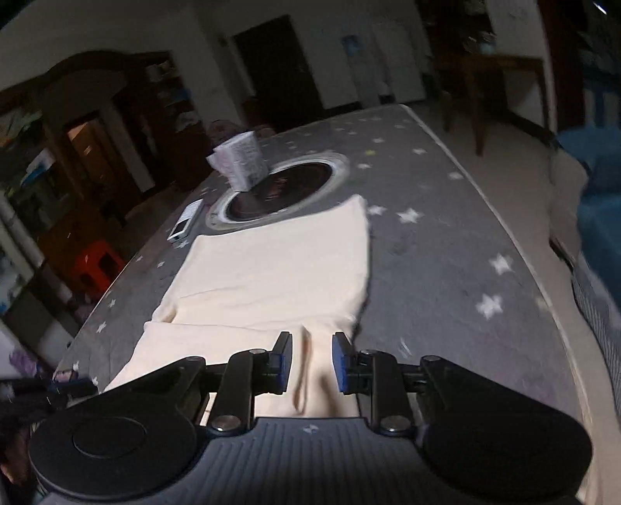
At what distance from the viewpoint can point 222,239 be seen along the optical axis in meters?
0.431

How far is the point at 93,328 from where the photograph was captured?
0.397m

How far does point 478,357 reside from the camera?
0.575 feet

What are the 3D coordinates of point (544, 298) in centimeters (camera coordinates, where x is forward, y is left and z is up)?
(18.2, -19.7, -2.5)

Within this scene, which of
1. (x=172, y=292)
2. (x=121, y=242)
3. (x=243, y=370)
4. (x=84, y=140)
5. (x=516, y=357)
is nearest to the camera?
(x=243, y=370)

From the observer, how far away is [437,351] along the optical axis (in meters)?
0.193

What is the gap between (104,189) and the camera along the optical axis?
362.1 cm

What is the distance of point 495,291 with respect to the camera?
20.9 cm

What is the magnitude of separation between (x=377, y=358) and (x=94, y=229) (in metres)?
2.555

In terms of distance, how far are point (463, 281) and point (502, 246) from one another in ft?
0.217

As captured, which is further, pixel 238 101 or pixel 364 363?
pixel 238 101

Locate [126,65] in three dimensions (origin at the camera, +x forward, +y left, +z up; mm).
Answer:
(2420, 2348, 2592)

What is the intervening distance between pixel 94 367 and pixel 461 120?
3412 mm

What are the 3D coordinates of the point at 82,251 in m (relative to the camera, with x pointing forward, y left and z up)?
(1.687, 1.729, 0.135)

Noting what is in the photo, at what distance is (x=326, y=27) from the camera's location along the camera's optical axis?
10.946 feet

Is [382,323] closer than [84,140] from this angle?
Yes

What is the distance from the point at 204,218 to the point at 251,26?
187.74 inches

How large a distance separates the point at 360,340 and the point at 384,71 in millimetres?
4631

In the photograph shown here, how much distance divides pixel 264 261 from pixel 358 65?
15.322ft

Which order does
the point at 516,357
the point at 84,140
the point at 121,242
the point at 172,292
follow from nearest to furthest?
the point at 516,357 → the point at 172,292 → the point at 121,242 → the point at 84,140

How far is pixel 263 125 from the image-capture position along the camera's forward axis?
10.990 feet

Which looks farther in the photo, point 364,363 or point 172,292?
point 172,292

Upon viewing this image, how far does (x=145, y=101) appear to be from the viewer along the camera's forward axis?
284.6 centimetres
